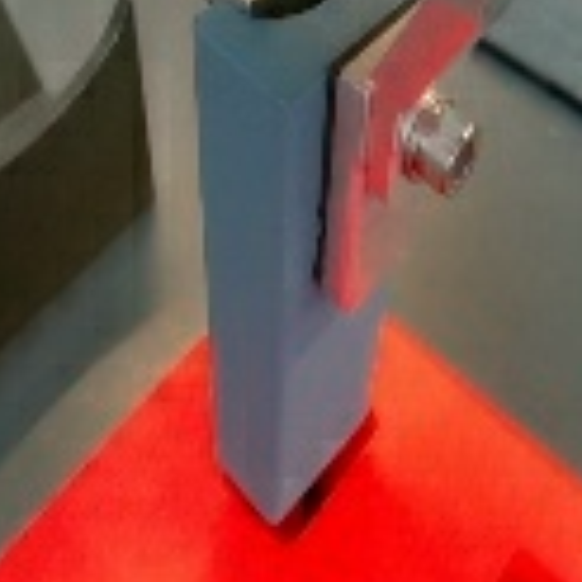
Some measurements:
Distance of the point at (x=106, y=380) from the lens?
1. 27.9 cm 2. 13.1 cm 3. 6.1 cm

1. 27.9 cm

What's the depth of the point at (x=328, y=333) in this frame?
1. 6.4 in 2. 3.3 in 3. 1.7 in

1. 6.4 in

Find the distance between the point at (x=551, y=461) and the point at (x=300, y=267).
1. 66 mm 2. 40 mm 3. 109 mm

3. 109 mm

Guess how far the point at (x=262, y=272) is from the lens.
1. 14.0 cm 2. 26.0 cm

1. 14.0 cm

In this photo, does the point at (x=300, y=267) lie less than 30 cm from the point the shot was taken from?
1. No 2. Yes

2. Yes

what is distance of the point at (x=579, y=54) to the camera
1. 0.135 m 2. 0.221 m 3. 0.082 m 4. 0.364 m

4. 0.364 m

